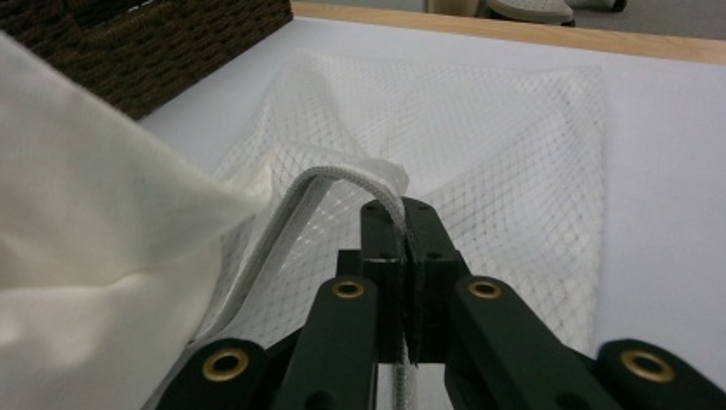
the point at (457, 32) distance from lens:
38.5cm
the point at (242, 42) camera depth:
38.4cm
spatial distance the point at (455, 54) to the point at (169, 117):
25.6cm
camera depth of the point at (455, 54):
33.8cm
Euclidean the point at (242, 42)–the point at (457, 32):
22.1cm
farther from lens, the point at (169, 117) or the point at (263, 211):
The point at (169, 117)
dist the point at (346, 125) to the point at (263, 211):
9.6cm
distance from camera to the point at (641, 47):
33.3cm
